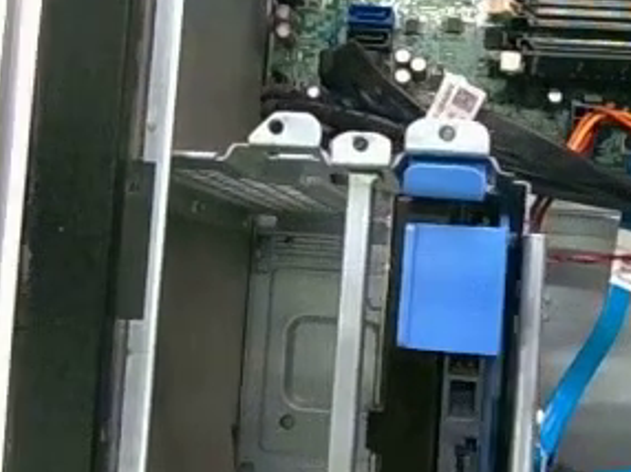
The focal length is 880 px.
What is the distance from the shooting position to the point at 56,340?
17.9 centimetres

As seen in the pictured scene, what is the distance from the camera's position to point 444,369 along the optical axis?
0.18 m

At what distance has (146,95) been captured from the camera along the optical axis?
7.30 inches

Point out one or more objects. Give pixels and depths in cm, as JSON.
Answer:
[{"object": "metal drive cage", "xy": [290, 356], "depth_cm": 34.7}, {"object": "disk", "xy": [451, 279], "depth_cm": 18.1}]

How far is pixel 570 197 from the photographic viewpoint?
0.868 feet

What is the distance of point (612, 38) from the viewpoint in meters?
0.31

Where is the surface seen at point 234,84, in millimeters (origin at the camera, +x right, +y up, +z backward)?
(-26, 49, -293)

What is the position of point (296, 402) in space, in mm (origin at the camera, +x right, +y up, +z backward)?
(-7, -65, -345)

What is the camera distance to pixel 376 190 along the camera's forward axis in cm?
19.3

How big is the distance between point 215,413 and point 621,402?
6.05 inches

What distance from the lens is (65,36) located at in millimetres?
183

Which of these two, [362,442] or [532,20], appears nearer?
[362,442]

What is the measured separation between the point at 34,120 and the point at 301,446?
0.20 metres

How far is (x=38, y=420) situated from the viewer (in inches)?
7.04

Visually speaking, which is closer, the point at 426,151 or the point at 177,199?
the point at 426,151

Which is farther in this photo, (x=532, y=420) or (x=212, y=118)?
(x=212, y=118)

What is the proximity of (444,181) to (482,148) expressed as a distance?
0.01m

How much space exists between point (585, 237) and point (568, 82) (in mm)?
60
